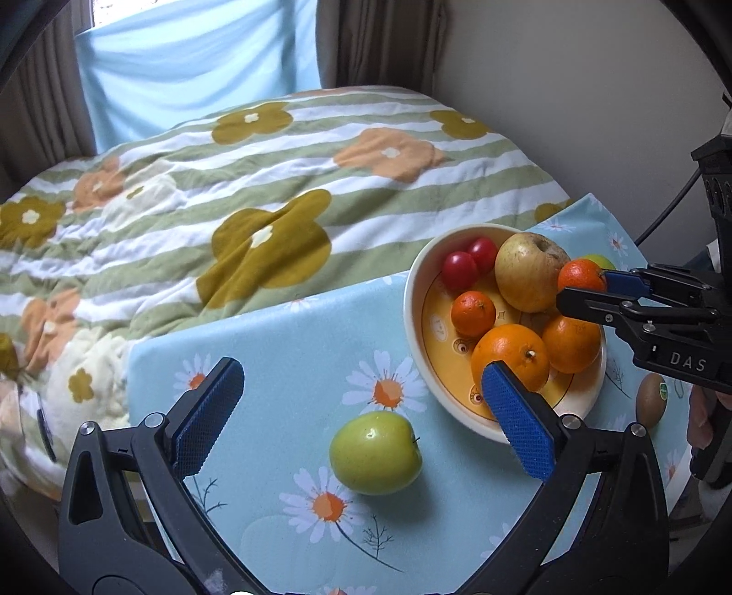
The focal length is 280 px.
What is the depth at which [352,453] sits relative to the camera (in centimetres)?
13.1

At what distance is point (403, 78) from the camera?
1130 mm

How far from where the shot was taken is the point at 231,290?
43.1 centimetres

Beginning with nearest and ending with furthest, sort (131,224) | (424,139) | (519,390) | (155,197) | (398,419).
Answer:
(519,390)
(398,419)
(131,224)
(155,197)
(424,139)

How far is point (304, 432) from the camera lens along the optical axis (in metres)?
0.174

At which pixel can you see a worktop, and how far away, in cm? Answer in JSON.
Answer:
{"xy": [284, 330], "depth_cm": 21.7}

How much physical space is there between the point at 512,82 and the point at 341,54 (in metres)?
0.753

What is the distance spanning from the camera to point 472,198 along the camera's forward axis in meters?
0.615

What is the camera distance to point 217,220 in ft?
1.744

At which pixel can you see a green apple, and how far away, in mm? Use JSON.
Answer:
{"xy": [375, 454], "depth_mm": 128}

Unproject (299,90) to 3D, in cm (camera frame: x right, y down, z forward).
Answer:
(-32.0, -93.9, 114.6)

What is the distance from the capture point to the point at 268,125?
728 mm

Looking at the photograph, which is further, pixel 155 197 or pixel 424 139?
pixel 424 139

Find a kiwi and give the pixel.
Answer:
(651, 398)

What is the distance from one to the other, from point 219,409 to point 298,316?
0.142 metres

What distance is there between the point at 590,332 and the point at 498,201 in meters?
0.514

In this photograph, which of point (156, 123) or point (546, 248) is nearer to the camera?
point (546, 248)

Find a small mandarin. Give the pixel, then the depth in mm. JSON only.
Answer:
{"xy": [472, 314], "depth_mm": 197}

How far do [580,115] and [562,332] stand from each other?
89.7cm

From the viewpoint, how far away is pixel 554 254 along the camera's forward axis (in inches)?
7.56

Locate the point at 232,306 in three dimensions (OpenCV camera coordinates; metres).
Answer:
(-0.210, 0.043, 0.415)
